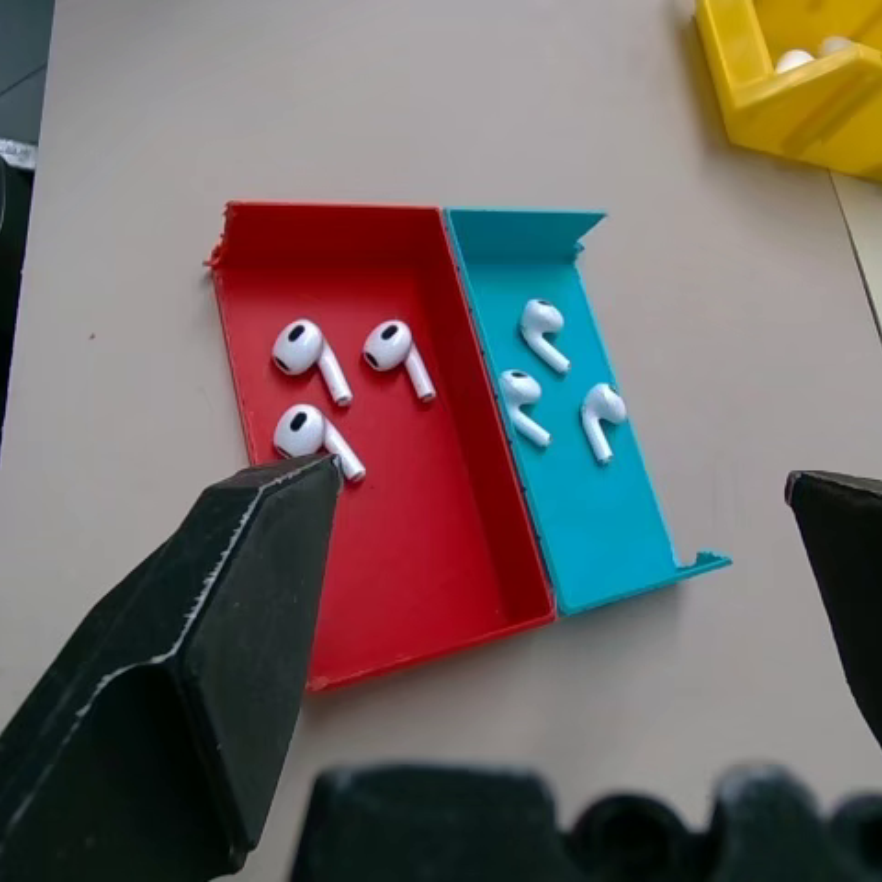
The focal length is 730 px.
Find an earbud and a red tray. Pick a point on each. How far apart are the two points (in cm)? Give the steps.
Earbud: at (300, 348), depth ≈ 23.5 cm
Red tray: at (436, 570), depth ≈ 23.7 cm
Offset across the image ≈ 8.4 cm
Depth offset = 23.7 − 23.5 = 0.2 cm
Straight-line distance = √(offset across the image² + depth offset²) = √(8.4² + 0.2²) = 8.4 cm
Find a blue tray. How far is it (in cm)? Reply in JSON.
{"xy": [607, 546], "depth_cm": 26.6}
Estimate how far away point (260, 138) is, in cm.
27.2
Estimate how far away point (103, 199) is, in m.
0.239
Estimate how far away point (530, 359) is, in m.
0.284
